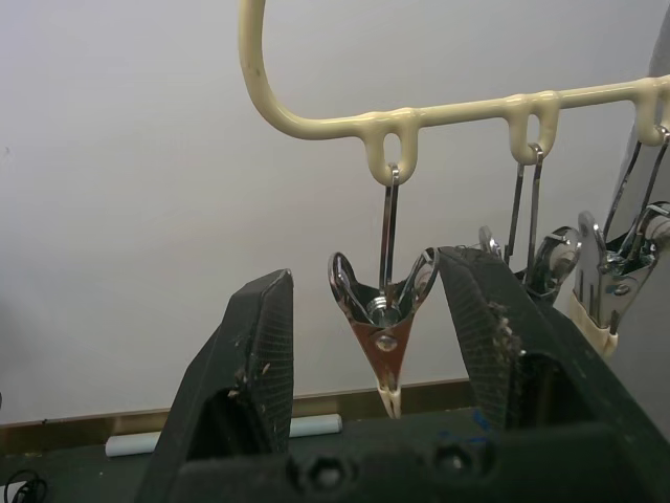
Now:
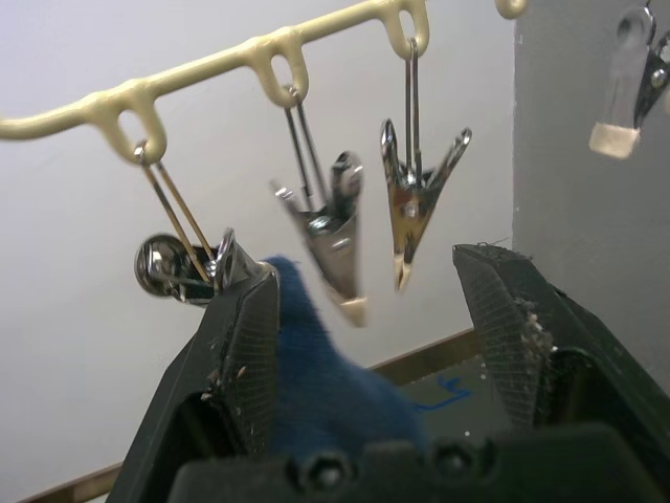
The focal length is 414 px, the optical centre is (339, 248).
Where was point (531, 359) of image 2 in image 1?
on the gripper
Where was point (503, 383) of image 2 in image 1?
on the gripper
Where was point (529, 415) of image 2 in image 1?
on the gripper
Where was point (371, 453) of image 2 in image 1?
on the gripper
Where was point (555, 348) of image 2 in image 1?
on the gripper
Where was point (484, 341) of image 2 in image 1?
on the gripper
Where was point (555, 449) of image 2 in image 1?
on the gripper
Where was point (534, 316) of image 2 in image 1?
on the gripper
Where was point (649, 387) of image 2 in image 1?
on the gripper
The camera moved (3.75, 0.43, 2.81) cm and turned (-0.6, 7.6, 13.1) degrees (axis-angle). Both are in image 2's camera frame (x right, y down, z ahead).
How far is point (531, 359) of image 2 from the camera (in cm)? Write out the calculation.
In image 1: it moves with the camera, so can't triangulate
Estimated depth ~ 6.8 cm
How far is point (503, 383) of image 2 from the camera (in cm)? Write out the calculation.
In image 1: it moves with the camera, so can't triangulate
Estimated depth ~ 7.9 cm
